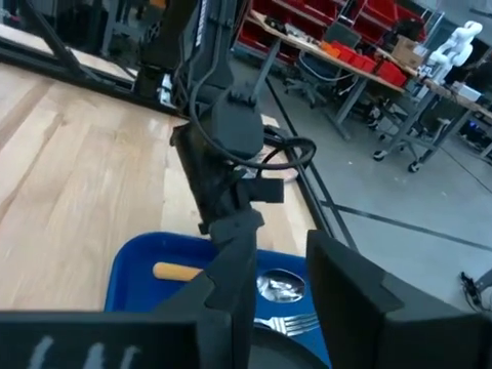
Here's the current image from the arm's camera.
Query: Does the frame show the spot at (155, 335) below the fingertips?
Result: yes
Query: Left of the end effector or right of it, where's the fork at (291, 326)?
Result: right
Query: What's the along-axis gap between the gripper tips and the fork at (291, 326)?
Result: around 24.7 centimeters
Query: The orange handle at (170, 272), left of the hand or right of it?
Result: left
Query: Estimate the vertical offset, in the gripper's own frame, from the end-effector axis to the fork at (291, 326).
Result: down 27.1 centimeters
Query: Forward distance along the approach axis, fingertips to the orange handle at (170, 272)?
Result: around 25.9 centimeters
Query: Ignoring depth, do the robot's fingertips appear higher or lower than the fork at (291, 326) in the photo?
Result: higher
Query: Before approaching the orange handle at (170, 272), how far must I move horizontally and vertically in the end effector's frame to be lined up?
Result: left 11.0 centimeters; down 19.4 centimeters
